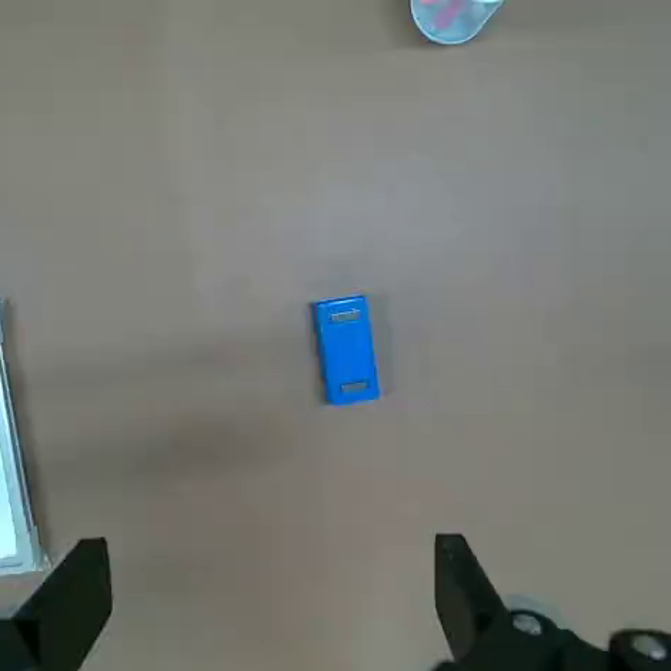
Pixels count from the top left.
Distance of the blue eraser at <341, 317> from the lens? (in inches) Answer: 21.9 in
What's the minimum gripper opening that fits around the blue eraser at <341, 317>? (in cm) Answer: 5.5 cm
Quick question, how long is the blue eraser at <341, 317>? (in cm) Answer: 10.6 cm
